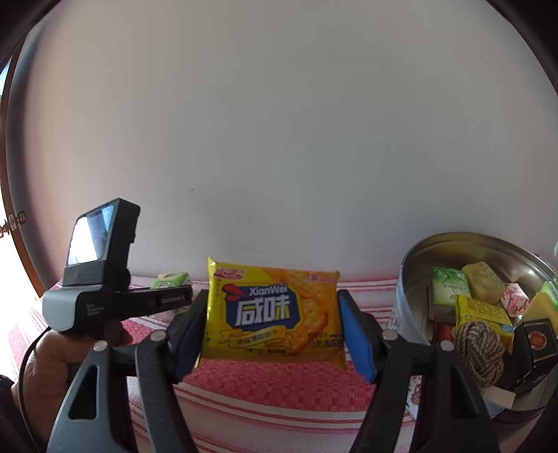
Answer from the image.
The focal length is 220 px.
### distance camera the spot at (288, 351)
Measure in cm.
8.4

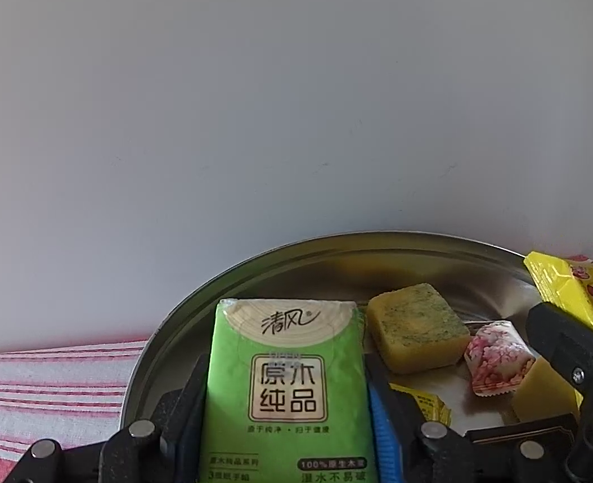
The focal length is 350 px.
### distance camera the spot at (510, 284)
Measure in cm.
23.7

